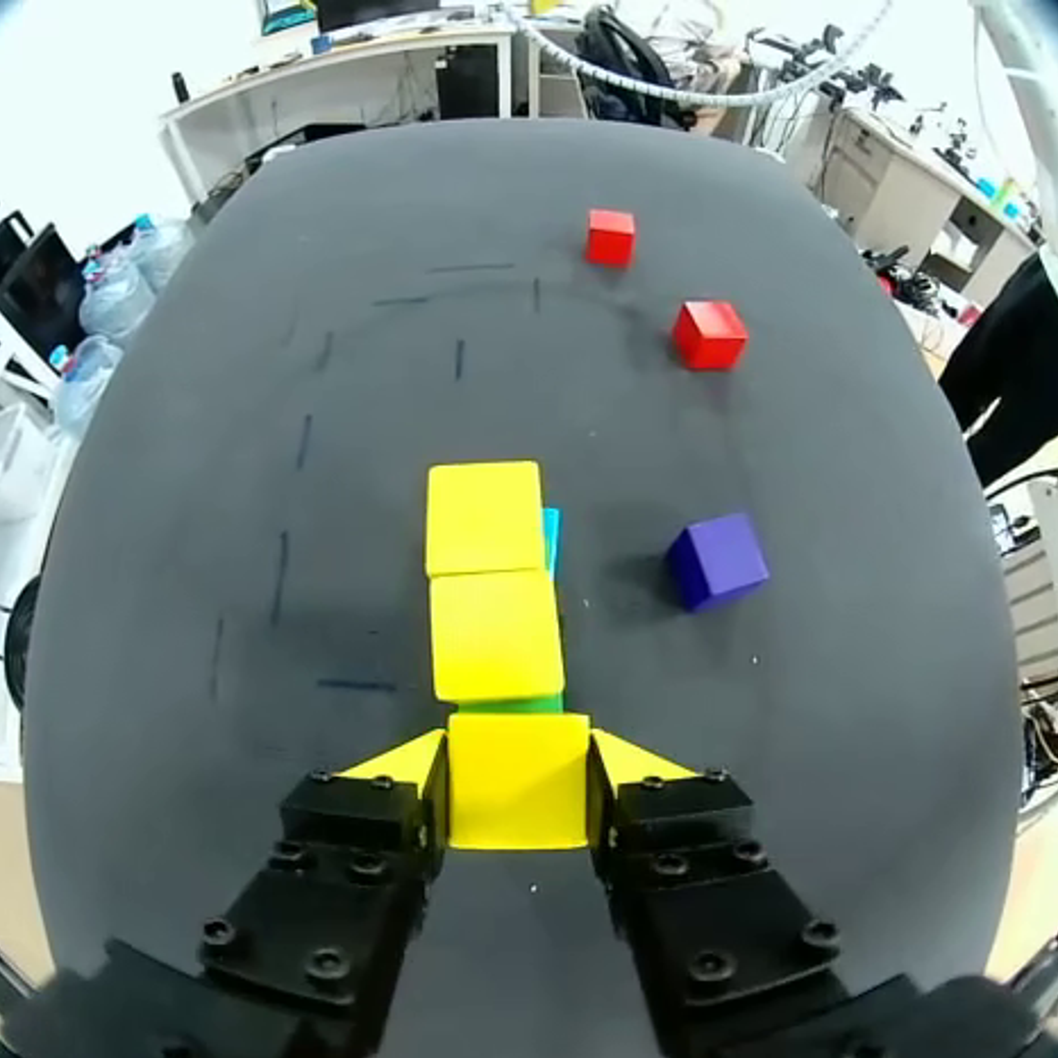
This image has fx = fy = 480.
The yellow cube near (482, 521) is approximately 29 millimeters in width.
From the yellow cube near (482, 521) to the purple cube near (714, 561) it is 106 millimeters.
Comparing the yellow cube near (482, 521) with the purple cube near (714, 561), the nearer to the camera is the yellow cube.
